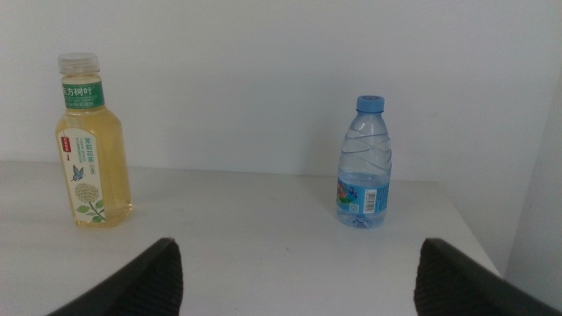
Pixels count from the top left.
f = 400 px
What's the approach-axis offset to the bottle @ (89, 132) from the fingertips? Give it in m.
0.322 metres

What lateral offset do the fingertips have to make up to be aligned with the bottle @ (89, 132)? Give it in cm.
left by 21.9 centimetres

